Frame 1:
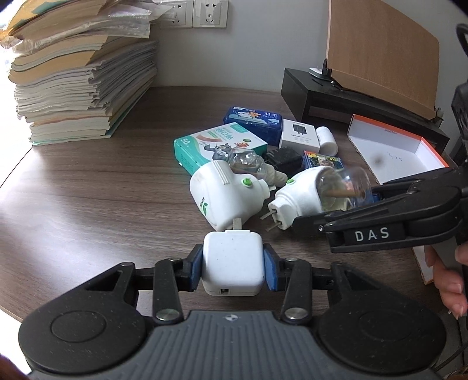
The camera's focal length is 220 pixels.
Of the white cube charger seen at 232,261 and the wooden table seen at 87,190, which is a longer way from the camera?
wooden table
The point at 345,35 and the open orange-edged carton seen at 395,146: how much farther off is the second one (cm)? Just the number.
6.6
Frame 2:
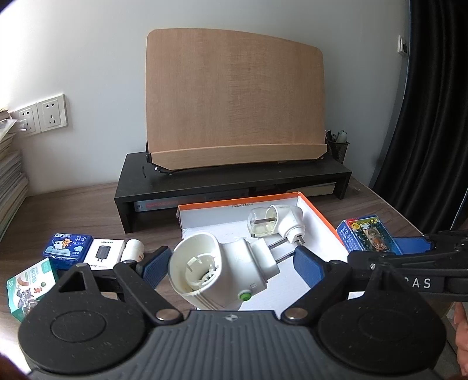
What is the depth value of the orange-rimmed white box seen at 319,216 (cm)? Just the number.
34.9
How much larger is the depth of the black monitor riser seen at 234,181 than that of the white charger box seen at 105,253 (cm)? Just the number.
9.7
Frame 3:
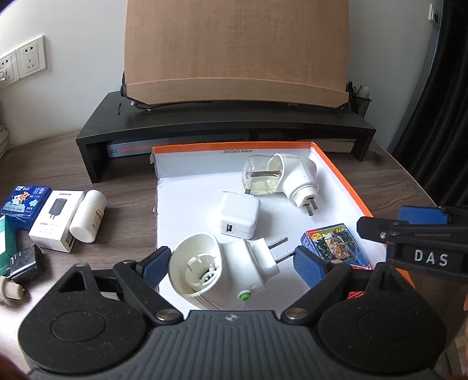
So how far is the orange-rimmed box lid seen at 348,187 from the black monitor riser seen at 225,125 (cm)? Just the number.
17.1
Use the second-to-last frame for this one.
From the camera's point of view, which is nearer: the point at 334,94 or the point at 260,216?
point at 260,216
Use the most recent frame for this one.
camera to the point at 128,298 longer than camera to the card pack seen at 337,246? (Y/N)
N
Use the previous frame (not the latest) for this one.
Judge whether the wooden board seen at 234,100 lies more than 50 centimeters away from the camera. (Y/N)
N
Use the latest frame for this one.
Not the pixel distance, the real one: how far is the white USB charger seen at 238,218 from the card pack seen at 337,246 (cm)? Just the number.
10.8
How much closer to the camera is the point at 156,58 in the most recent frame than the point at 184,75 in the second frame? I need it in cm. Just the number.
9.2
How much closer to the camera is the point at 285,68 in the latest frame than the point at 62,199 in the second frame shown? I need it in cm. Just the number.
11.6
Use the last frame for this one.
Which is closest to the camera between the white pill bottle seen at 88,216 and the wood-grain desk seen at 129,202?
white pill bottle
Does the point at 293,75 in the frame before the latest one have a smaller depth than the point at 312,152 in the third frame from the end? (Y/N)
N
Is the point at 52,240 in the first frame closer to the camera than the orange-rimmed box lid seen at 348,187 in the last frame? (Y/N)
Y
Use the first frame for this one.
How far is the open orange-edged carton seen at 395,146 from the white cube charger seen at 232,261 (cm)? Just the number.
47.5
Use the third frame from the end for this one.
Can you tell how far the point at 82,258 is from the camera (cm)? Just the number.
16.8
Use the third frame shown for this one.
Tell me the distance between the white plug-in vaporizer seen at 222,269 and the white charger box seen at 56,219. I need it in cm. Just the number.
20.7
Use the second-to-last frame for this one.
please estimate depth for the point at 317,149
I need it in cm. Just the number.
45.4
